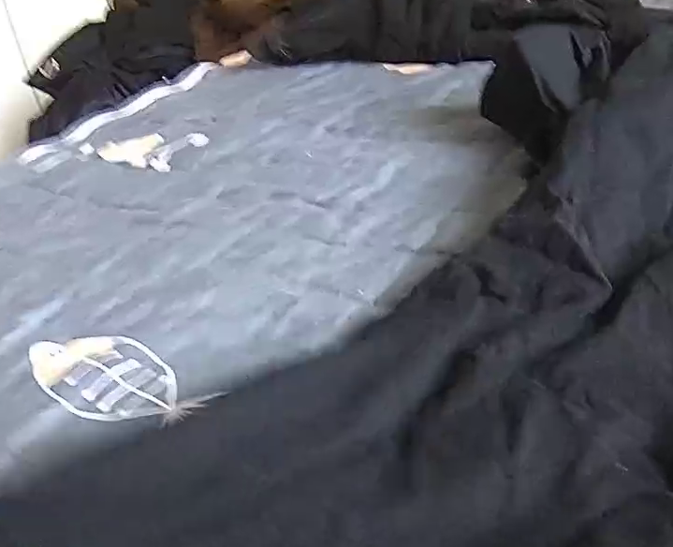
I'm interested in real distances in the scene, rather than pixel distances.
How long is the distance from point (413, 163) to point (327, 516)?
0.35 meters

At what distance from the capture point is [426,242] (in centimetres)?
42.9

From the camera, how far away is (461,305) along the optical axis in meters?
0.32

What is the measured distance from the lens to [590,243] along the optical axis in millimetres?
348

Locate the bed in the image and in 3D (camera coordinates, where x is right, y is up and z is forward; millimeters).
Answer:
(255, 236), at (-53, 25, 462)

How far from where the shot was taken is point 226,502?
0.23 meters

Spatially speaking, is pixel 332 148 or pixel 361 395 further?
pixel 332 148

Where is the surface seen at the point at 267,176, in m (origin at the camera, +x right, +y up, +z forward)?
(-0.054, 0.078, 0.552)

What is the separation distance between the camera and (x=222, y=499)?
0.23 m

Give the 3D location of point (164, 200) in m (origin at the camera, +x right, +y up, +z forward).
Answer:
(-0.136, 0.061, 0.548)

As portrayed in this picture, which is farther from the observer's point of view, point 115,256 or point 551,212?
point 115,256

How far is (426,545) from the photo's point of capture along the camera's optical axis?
213 mm

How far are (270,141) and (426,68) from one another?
26.5cm

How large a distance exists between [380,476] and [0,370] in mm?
252

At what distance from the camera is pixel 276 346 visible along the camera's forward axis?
1.176ft

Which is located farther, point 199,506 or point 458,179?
point 458,179

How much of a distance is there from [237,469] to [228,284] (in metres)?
0.18

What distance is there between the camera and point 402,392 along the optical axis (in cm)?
27.7
